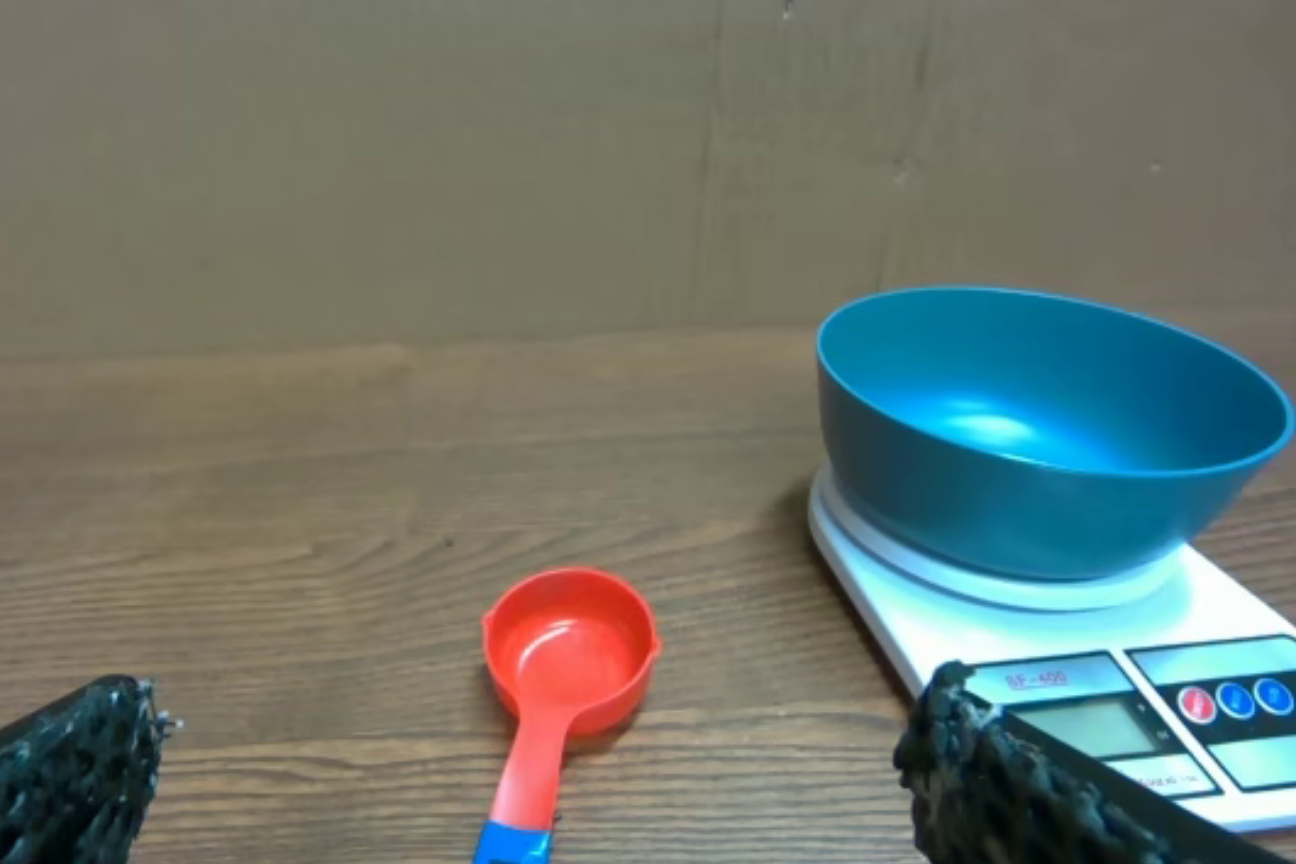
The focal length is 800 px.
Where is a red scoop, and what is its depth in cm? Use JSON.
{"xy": [569, 626], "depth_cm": 32.1}
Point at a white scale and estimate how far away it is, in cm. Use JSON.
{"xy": [1143, 660], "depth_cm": 28.9}
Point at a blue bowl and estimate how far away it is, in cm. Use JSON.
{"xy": [1053, 430], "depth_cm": 38.1}
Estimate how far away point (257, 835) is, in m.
0.261
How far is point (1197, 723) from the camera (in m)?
0.268
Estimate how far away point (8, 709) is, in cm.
30.9
